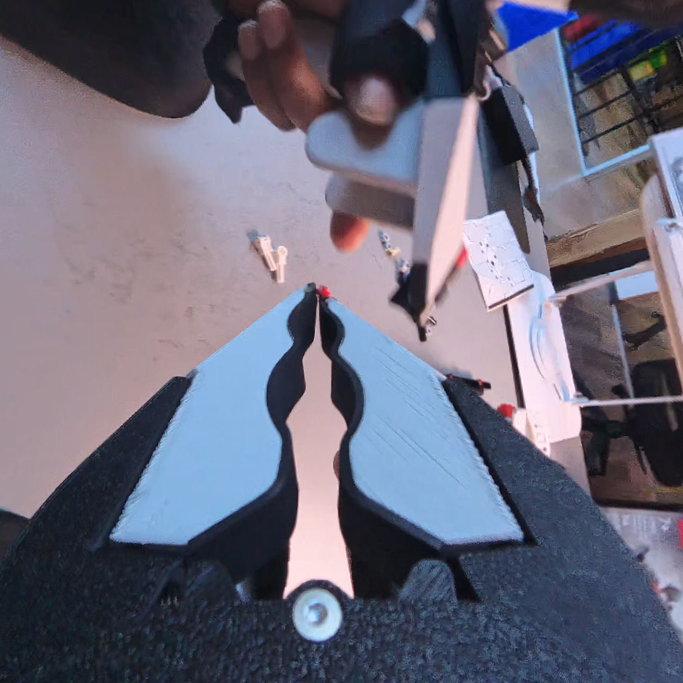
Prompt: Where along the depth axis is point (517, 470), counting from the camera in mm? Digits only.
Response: 77

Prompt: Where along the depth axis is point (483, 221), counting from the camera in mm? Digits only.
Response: 524

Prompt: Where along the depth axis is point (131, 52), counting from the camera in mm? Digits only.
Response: 219

